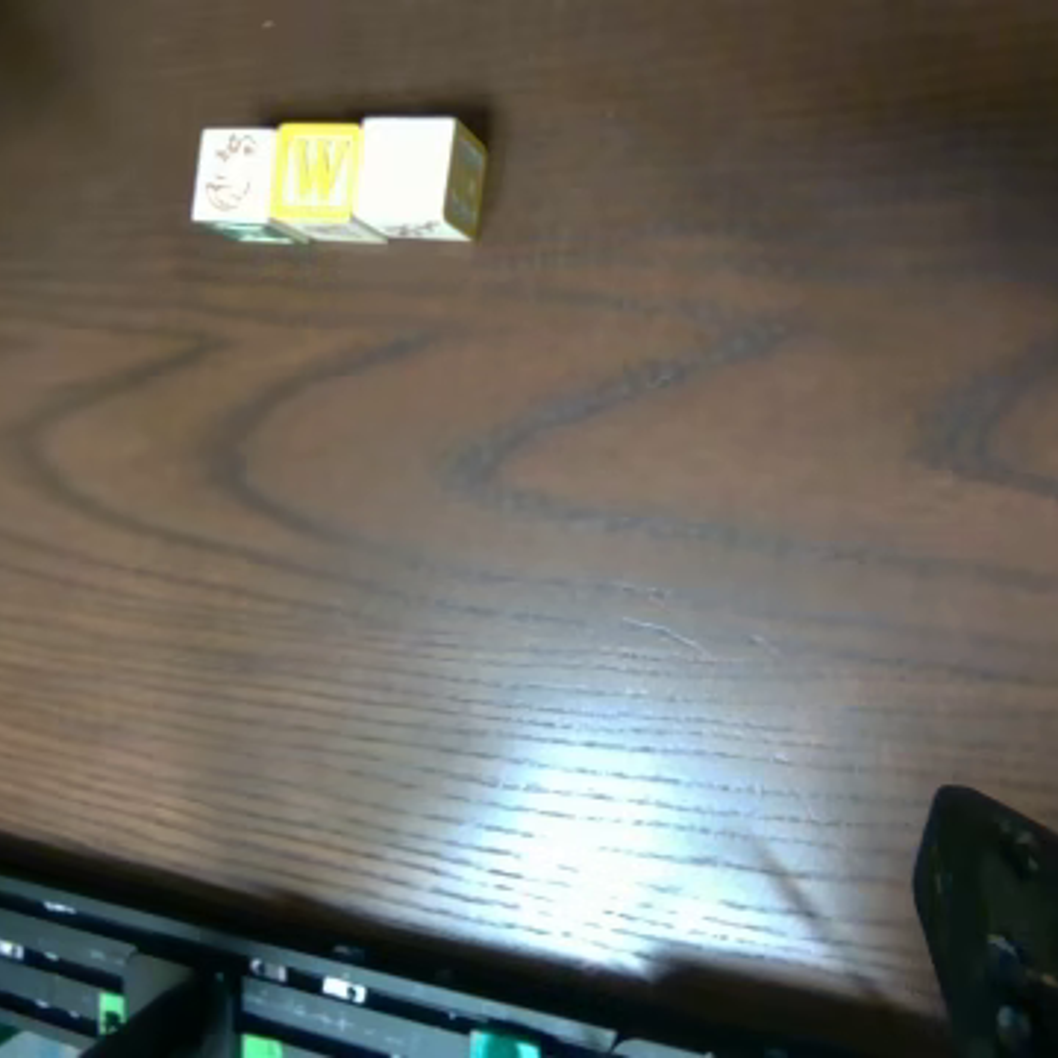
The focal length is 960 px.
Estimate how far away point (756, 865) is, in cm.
27.6
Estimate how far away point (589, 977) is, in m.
0.297
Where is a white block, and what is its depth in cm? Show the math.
Position in the image: (424, 157)
Opposite edges: (362, 173), (482, 182)
Span in the image = sqrt((482 - 362)^2 + (182 - 173)^2) = 120 px
Actual span ≈ 3.7 cm
Distance = focal length * actual span / span in the image = 960 * 3.7 / 120 = 29.6 cm
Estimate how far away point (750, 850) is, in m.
0.277
